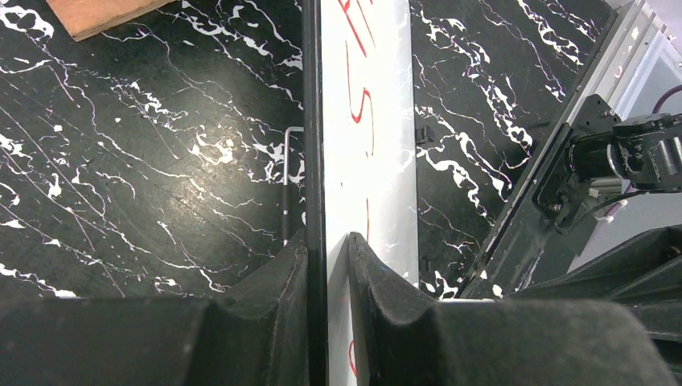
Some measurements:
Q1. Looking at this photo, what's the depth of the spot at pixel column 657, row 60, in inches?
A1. 21.8 in

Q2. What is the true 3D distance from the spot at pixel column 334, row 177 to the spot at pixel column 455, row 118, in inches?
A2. 13.9 in

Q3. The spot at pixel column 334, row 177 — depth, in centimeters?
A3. 12.9 cm

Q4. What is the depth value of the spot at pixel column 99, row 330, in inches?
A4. 1.2 in

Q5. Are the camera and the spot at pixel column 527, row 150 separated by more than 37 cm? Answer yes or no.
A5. yes

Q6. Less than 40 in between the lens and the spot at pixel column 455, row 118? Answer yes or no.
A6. yes

